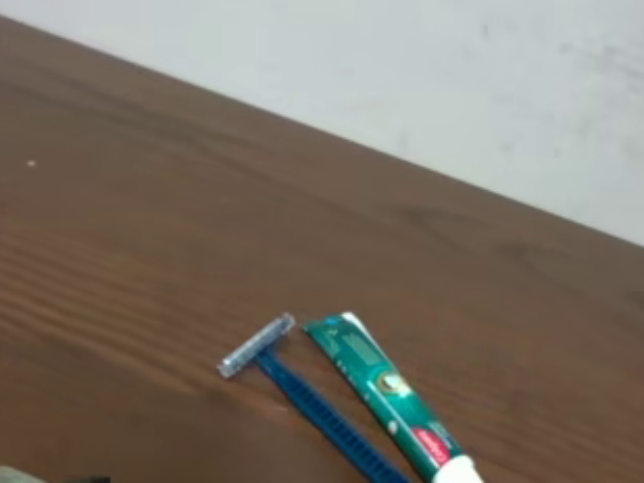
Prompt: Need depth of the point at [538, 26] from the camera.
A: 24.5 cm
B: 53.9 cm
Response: B

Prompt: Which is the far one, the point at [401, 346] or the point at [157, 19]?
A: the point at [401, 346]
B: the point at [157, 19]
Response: B

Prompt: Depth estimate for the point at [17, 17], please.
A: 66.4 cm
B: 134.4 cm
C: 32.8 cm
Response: A

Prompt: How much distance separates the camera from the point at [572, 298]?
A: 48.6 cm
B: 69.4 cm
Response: A

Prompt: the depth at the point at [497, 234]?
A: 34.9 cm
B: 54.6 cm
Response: B

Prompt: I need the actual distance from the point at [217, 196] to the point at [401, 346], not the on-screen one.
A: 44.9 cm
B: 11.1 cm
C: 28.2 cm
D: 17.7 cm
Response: D

